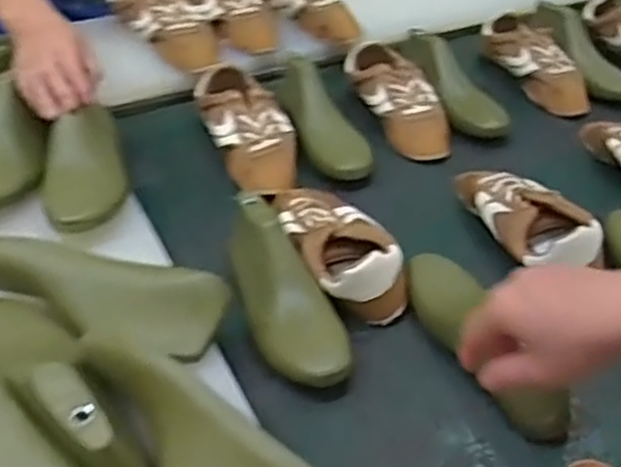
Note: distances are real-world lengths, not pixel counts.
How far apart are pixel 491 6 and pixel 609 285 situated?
1265 mm

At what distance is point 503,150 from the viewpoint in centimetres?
104.8

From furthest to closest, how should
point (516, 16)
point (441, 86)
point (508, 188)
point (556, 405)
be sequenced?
1. point (516, 16)
2. point (441, 86)
3. point (508, 188)
4. point (556, 405)

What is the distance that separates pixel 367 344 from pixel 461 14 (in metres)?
1.009

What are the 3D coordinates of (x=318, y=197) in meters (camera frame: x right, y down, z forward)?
(0.012, -0.044, 0.902)

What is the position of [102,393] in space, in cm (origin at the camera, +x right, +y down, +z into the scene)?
(-17.4, 13.7, 64.0)

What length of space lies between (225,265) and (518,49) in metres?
0.609

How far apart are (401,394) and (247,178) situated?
0.393 metres

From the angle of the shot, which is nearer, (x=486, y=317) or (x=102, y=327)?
(x=486, y=317)

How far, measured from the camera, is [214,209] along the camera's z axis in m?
0.966

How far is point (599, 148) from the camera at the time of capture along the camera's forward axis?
0.977m

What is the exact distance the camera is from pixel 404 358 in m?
0.731

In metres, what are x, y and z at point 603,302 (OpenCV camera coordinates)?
(0.146, 0.034, 0.344)

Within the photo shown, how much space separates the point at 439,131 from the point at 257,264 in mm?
377

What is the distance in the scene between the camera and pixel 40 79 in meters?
0.907

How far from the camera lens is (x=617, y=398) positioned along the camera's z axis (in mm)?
656

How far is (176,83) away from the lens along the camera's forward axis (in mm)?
1094

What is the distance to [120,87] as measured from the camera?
1.085 m

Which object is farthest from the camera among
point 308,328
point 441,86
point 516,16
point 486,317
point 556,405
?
point 516,16

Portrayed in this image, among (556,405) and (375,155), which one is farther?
(375,155)

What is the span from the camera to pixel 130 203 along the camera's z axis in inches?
34.76

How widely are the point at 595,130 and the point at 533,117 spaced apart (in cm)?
12.8

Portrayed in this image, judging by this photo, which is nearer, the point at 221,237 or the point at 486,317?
the point at 486,317
